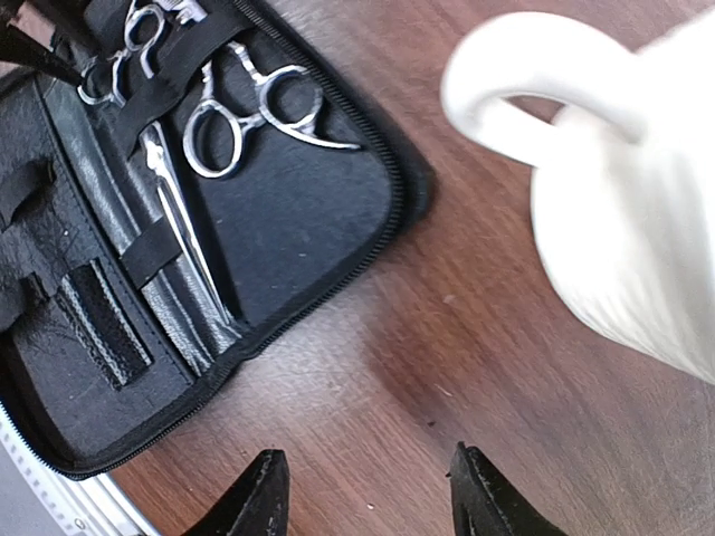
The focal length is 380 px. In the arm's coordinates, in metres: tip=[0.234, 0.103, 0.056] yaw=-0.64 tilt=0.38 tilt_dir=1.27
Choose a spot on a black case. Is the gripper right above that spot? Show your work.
Black case: at (113, 357)
Where the gripper would land: (385, 400)
Error right in the image ≈ -0.108 m
Error up in the image ≈ 0.018 m
Image right, in the arm's axes = (cos(yaw), sin(yaw)) = (cos(-0.64), sin(-0.64)) = (0.802, -0.597)
Image up, in the arm's axes = (-sin(yaw), cos(yaw)) = (0.597, 0.802)
Move = error right × image right + error up × image up = -0.108 × (0.802, -0.597) + 0.018 × (0.597, 0.802) = (-0.076, 0.079) m
New position = tip + move = (0.234, 0.103) + (-0.076, 0.079) = (0.158, 0.182) m
Distance to move = √((-0.076)² + 0.079²) = 0.110 m
Lined up (within 0.02 m)? 0.110 ≥ 0.02, so no
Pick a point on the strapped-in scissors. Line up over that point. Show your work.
Strapped-in scissors: at (152, 139)
Where the gripper would land: (385, 400)
Error right in the image ≈ -0.090 m
Error up in the image ≈ 0.106 m
Image right, in the arm's axes = (cos(yaw), sin(yaw)) = (cos(-0.64), sin(-0.64)) = (0.802, -0.597)
Image up, in the arm's axes = (-sin(yaw), cos(yaw)) = (0.597, 0.802)
Move = error right × image right + error up × image up = -0.090 × (0.802, -0.597) + 0.106 × (0.597, 0.802) = (-0.009, 0.139) m
New position = tip + move = (0.234, 0.103) + (-0.009, 0.139) = (0.225, 0.242) m
Distance to move = √((-0.009)² + 0.139²) = 0.139 m
Already lined up (within 0.02 m)? 0.139 ≥ 0.02, so no
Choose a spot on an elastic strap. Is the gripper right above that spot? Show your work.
Elastic strap: at (160, 94)
Where the gripper would land: (385, 400)
Error right in the image ≈ -0.087 m
Error up in the image ≈ 0.125 m
Image right, in the arm's axes = (cos(yaw), sin(yaw)) = (cos(-0.64), sin(-0.64)) = (0.802, -0.597)
Image up, in the arm's axes = (-sin(yaw), cos(yaw)) = (0.597, 0.802)
Move = error right × image right + error up × image up = -0.087 × (0.802, -0.597) + 0.125 × (0.597, 0.802) = (0.005, 0.152) m
New position = tip + move = (0.234, 0.103) + (0.005, 0.152) = (0.239, 0.255) m
Distance to move = √(0.005² + 0.152²) = 0.152 m
Lined up (within 0.02 m)? 0.152 ≥ 0.02, so no
